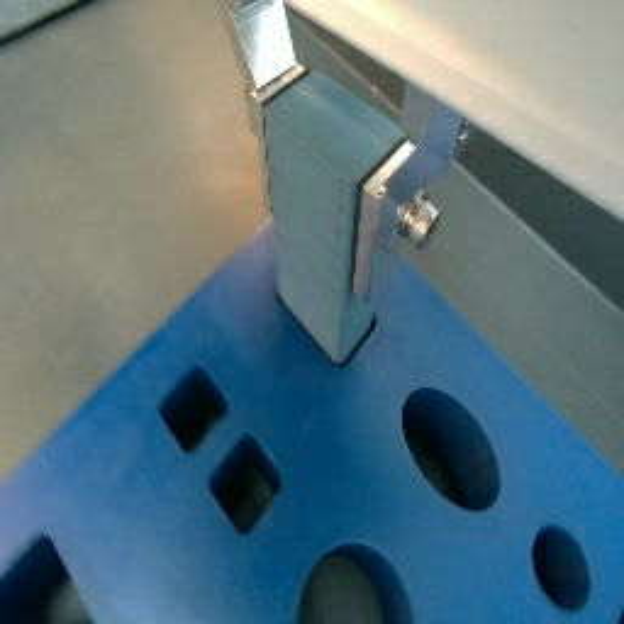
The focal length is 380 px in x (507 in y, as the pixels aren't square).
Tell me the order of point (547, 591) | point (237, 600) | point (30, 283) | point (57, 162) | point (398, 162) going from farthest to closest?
1. point (57, 162)
2. point (30, 283)
3. point (547, 591)
4. point (237, 600)
5. point (398, 162)

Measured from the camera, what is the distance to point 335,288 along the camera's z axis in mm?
138

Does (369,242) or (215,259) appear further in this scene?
(215,259)

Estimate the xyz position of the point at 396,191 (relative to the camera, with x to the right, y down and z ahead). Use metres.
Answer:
(0.025, -0.025, 0.104)

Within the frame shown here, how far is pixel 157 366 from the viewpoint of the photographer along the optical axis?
0.166m

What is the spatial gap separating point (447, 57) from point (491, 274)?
0.209 meters

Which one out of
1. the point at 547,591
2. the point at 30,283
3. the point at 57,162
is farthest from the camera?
the point at 57,162

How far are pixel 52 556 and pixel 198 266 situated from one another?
5.46 inches

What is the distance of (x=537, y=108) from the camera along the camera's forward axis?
0.214 feet

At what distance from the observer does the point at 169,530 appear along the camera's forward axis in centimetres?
14.2

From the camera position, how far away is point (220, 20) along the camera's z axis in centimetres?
35.2

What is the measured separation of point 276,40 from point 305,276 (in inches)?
2.48

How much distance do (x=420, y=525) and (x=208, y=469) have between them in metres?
0.085

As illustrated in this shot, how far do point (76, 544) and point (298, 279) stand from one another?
0.111 metres

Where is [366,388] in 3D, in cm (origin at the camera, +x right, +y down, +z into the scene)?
(2.7, 2.5, 16.8)

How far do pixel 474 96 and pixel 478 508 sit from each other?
14.6 centimetres

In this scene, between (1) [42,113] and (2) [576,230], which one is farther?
(1) [42,113]

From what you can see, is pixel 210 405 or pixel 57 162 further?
pixel 57 162

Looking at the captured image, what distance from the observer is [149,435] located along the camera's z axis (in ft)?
0.508

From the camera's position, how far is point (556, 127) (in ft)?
0.211

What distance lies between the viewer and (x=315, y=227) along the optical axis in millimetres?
129

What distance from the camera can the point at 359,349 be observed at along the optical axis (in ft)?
0.572

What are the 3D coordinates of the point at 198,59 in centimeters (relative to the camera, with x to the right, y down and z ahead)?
(-9.3, -16.5, 32.9)
